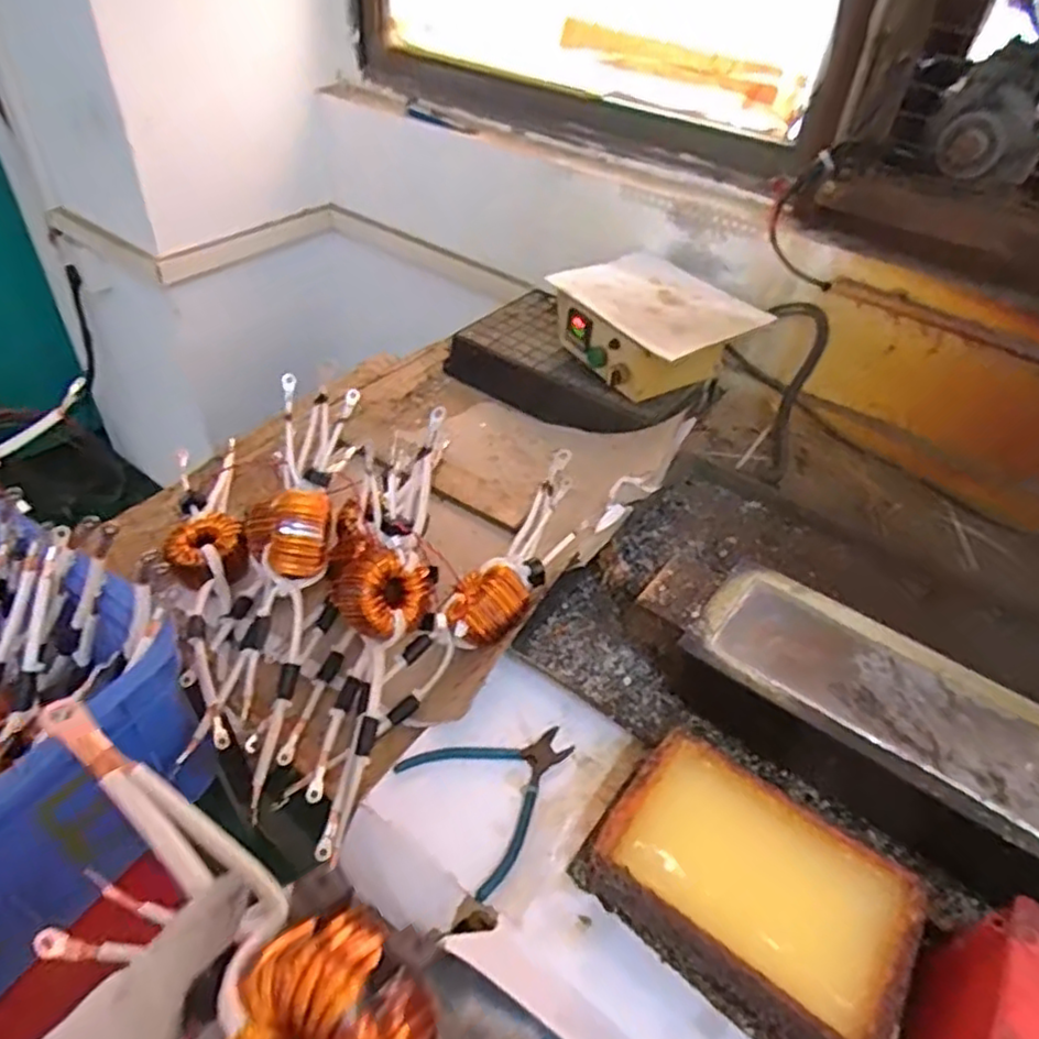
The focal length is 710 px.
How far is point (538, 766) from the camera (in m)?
0.584
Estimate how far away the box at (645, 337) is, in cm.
97.7
